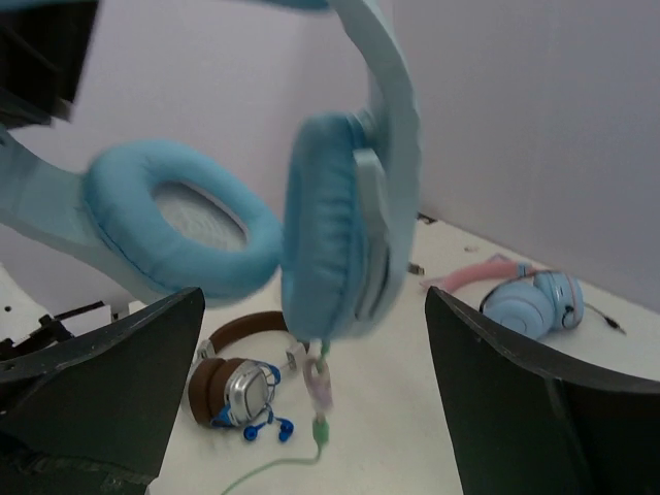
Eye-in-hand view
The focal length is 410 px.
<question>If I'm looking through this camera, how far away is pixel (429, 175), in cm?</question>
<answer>95.0cm</answer>
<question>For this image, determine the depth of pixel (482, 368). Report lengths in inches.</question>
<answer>4.0in</answer>
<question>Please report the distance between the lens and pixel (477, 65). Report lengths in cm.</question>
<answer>73.5cm</answer>
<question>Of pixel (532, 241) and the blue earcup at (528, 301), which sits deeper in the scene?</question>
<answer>pixel (532, 241)</answer>
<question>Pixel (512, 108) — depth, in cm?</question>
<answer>70.0cm</answer>
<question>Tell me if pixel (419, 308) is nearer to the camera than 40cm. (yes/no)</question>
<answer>no</answer>
